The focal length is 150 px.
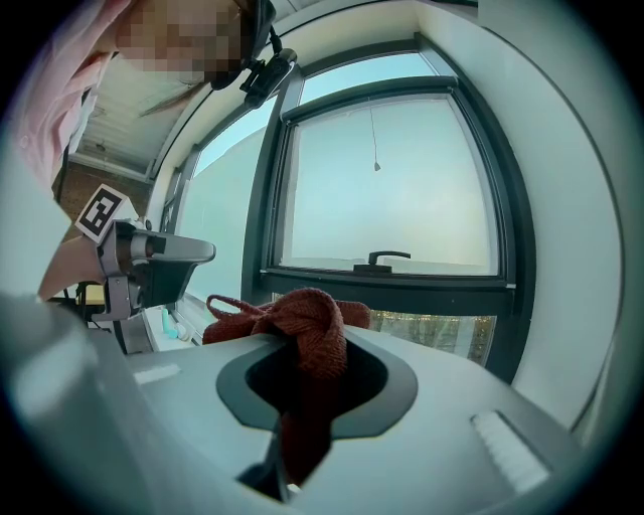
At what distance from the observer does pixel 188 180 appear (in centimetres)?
145.4

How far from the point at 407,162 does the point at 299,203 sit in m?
0.46

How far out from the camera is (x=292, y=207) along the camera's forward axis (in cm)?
65.5

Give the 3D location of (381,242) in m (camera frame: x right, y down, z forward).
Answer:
(0.199, -0.032, 0.480)

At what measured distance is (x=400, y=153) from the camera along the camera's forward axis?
1.528 ft

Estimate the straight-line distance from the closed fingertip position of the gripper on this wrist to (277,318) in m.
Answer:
0.03

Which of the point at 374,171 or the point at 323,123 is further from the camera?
the point at 323,123

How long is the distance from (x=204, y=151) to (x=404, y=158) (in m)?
2.17

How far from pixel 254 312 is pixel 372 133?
2.388ft

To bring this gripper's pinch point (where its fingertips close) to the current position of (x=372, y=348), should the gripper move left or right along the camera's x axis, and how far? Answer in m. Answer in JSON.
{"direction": "right", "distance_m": 0.034}

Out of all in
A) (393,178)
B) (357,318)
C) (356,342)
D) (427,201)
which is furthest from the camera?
(393,178)

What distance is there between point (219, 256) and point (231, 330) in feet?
3.34

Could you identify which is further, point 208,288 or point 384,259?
point 208,288

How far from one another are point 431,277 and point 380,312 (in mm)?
185

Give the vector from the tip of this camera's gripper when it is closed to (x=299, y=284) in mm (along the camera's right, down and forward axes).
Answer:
(-69, 57, 414)

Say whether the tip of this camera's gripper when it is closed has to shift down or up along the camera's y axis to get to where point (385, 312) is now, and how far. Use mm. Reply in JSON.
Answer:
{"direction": "down", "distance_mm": 133}

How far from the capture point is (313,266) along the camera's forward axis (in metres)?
0.58

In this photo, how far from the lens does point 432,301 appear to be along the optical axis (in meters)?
0.34

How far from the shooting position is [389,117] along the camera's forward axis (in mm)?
486

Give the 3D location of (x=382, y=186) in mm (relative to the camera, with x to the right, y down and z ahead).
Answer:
(217, -233, 491)

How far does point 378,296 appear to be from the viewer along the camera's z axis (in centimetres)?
40.9

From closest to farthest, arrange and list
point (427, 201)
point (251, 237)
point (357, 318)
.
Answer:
1. point (357, 318)
2. point (427, 201)
3. point (251, 237)

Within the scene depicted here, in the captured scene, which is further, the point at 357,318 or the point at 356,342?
the point at 357,318

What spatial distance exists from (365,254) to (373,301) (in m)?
0.16

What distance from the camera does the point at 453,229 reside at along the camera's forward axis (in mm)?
384

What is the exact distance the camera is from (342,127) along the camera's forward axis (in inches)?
22.84

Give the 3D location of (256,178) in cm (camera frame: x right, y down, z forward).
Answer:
(-29.4, -33.5, 61.9)
